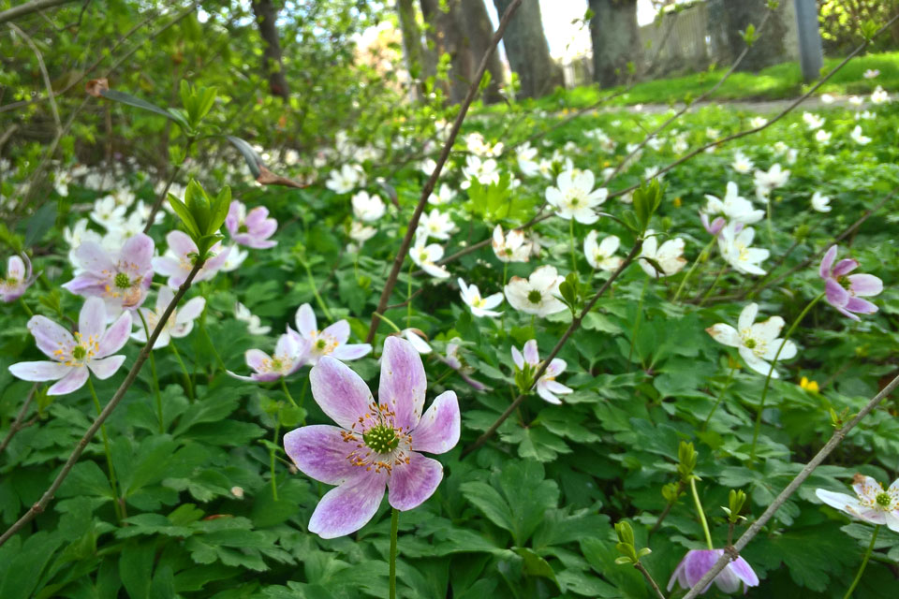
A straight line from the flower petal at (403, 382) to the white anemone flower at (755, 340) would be 0.16 m long.
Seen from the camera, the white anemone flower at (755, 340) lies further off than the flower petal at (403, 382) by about 0.11 m.
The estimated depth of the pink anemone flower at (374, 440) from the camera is 0.17 m.
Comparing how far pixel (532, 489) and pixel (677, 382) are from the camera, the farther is pixel (677, 382).
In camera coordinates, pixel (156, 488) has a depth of 0.23 m.
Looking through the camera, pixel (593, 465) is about 0.26 m away.
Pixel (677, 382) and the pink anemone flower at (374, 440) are 0.15 m apart.
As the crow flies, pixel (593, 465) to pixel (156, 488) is 0.14 m.
